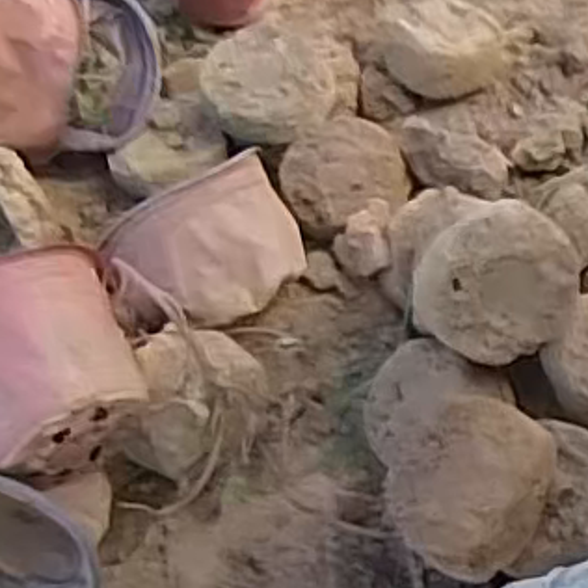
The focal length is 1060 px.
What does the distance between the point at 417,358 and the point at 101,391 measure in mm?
152

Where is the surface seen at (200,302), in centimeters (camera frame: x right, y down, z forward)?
(-4.6, 0.5, 54.4)

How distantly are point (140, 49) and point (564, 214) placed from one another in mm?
284

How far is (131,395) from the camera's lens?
0.46 meters

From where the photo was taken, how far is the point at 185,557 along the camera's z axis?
52.1 cm

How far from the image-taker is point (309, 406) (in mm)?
554

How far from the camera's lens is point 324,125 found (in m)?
0.62

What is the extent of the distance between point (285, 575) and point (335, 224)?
0.659ft

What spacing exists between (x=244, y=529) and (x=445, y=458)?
132 millimetres

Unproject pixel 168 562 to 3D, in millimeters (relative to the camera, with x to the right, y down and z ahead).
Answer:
(-61, 131, 519)

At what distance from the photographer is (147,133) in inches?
25.80

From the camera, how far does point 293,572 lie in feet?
1.68

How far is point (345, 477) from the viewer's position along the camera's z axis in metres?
0.53

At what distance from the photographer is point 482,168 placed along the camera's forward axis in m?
0.60

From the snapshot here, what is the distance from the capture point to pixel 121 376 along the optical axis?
462 millimetres

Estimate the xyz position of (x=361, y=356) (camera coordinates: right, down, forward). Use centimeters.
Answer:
(3.7, 3.4, 57.5)

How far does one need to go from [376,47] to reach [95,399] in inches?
14.57
